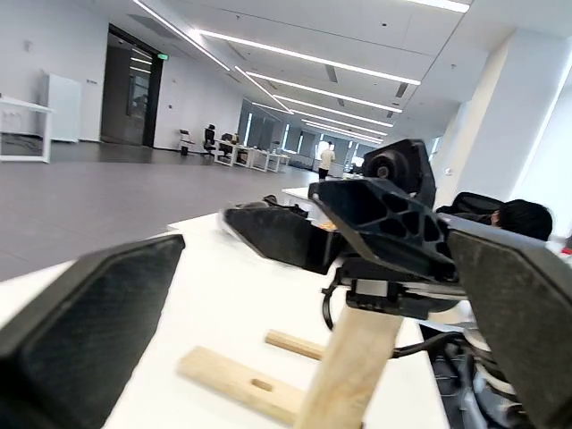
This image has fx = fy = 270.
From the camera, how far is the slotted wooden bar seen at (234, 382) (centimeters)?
32.0 cm
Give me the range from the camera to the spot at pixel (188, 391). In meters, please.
0.304 m
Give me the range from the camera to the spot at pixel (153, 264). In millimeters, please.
66 mm
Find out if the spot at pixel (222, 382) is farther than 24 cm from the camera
Yes
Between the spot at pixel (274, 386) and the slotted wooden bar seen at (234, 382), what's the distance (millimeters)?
49 mm
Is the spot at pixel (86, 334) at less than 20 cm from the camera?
Yes
